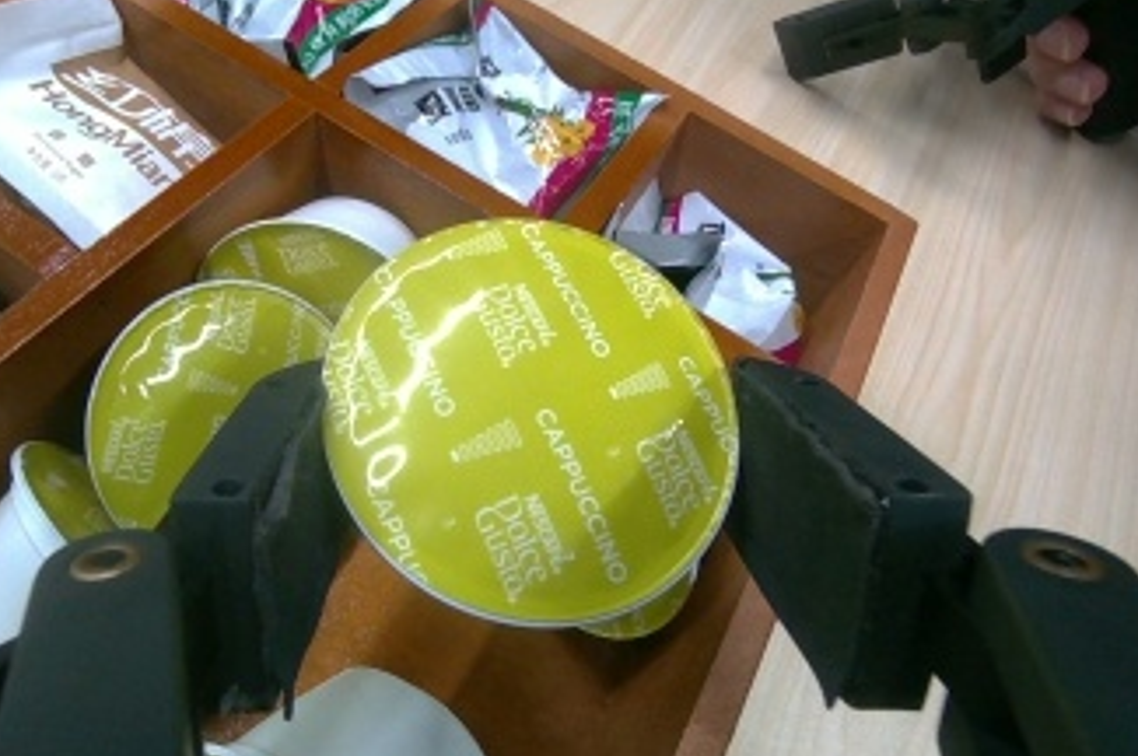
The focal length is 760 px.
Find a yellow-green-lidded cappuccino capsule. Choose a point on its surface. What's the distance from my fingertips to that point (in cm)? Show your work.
Where the fingertips would meet: at (527, 418), depth ≈ 11.4 cm
Yellow-green-lidded cappuccino capsule: at (530, 411), depth ≈ 9.0 cm
Ahead = object depth - fingertip depth = 9.0 - 11.4 = -2.4 cm
Right of the fingertips ≈ -0.2 cm
Down from the fingertips ≈ -0.2 cm
Distance = sqrt(ahead^2 + right^2 + down^2) = sqrt((-2.4)^2 + (-0.2)^2 + (-0.2)^2) = 2.4 cm
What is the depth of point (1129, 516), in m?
0.207
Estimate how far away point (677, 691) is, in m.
0.124
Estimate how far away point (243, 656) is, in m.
0.071
